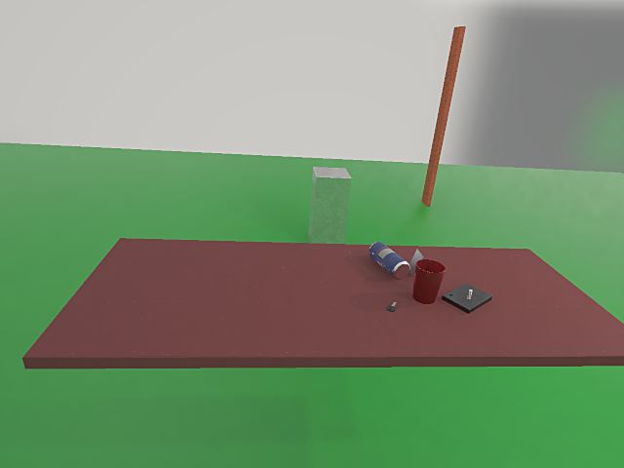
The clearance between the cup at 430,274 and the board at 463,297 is 0.015 m.
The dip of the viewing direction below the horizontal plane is 24°.
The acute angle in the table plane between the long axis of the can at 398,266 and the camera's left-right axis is 67°.
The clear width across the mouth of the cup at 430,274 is 0.067 m.
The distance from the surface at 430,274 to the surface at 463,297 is 0.131 m.
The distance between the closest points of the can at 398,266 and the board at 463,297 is 0.113 m.
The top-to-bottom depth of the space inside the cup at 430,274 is 0.088 m.
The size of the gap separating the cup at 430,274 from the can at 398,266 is 0.061 m.
